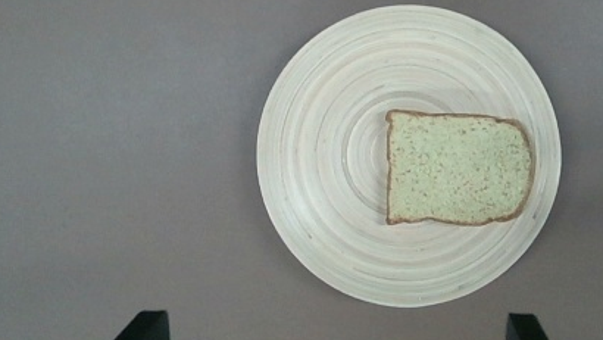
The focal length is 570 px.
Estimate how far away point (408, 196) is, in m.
0.571
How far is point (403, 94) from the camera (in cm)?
58.7
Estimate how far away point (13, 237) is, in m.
0.614
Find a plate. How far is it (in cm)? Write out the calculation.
Pixel: (414, 58)
Endpoints: (273, 222), (543, 88)
Apparent size = sqrt((543 - 273)^2 + (222 - 88)^2) = 301 px
Real size: about 30.7 cm
Distance = focal length * real size / apparent size = 570 * 30.7 / 301 = 58.1 cm
